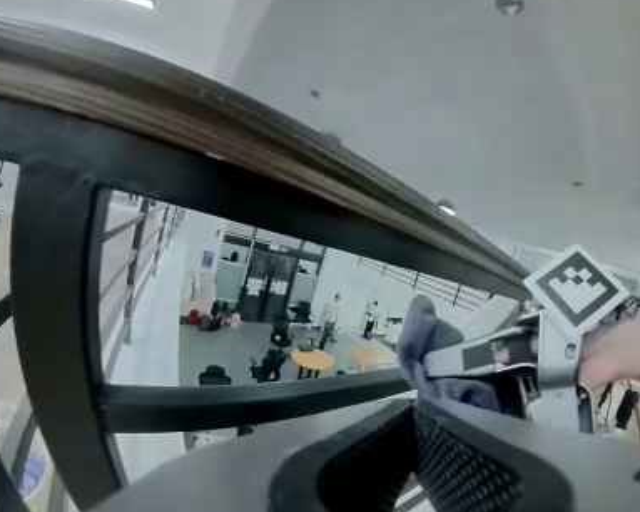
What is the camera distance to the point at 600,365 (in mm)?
106

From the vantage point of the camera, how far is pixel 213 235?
8.246m

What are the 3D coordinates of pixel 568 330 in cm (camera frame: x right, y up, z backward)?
(17.4, -5.4, -11.8)

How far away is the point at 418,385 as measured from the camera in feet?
0.653

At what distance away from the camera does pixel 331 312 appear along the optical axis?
977.4 centimetres

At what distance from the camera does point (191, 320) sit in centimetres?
816.5

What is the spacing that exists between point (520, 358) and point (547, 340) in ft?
0.093

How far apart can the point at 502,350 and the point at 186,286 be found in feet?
29.609

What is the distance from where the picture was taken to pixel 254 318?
31.460ft

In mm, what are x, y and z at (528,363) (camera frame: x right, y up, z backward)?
(157, -86, -140)

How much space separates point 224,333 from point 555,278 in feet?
30.364

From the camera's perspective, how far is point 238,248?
8959 millimetres

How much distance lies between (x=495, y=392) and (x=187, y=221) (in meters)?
8.759

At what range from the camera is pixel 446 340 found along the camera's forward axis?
21.4cm

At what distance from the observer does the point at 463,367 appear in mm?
177

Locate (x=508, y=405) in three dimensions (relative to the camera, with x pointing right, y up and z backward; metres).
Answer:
(0.160, -0.138, -0.160)
